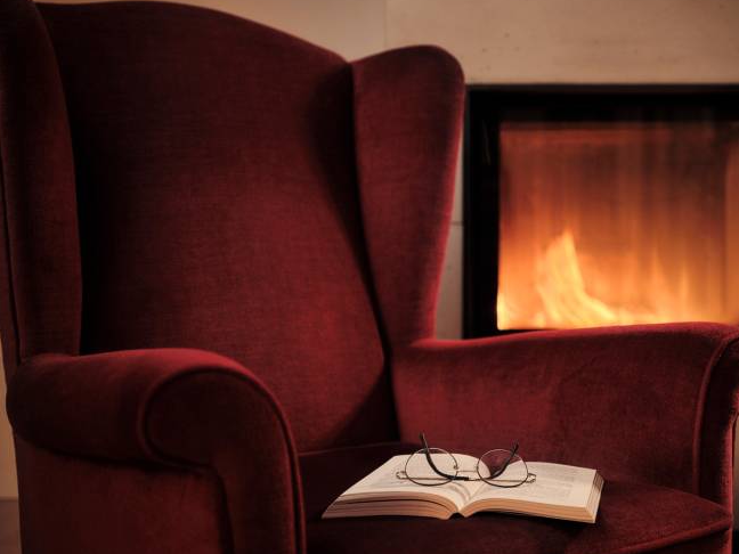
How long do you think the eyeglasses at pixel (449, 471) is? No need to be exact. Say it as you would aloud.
Thirteen centimetres
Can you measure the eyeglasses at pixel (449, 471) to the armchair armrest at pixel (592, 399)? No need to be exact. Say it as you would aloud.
Eighteen centimetres
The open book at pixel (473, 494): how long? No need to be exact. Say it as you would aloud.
Twenty-three centimetres
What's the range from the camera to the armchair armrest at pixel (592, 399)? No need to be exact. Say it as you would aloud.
Ninety-seven centimetres
